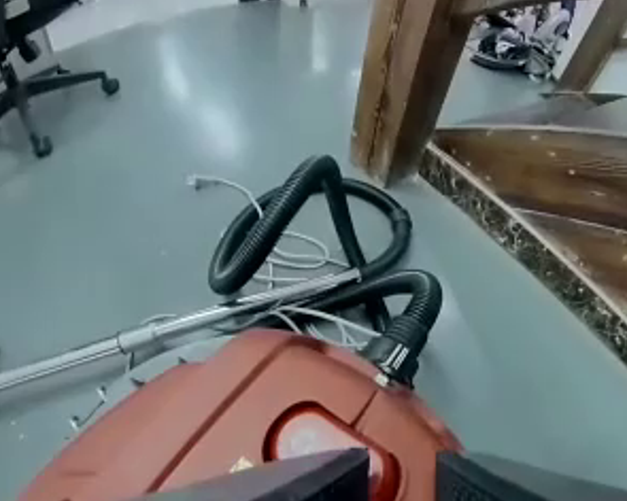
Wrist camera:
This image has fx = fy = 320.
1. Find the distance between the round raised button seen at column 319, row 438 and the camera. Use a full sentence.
The round raised button seen at column 319, row 438 has a depth from the camera of 11.2 centimeters.
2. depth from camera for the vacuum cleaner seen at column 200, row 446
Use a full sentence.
The distance between the lens and the vacuum cleaner seen at column 200, row 446 is 11.1 centimeters.
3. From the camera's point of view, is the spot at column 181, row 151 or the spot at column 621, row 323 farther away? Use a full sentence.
Of the spot at column 621, row 323 and the spot at column 181, row 151, the one with the larger depth is the spot at column 181, row 151.
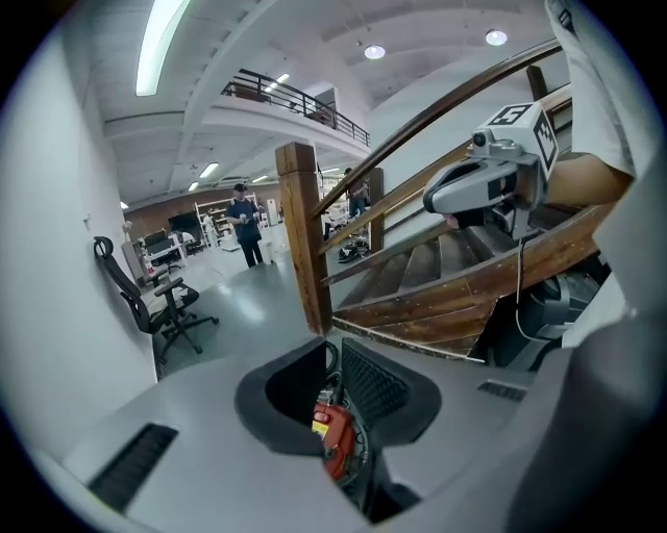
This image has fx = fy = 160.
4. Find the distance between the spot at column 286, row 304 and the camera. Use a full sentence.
The spot at column 286, row 304 has a depth from the camera of 161.5 centimeters.
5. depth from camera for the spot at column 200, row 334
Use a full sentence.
The distance between the lens and the spot at column 200, row 334 is 118.0 centimeters.
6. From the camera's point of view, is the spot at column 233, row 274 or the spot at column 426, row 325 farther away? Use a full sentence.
Of the spot at column 426, row 325 and the spot at column 233, row 274, the one with the larger depth is the spot at column 233, row 274.
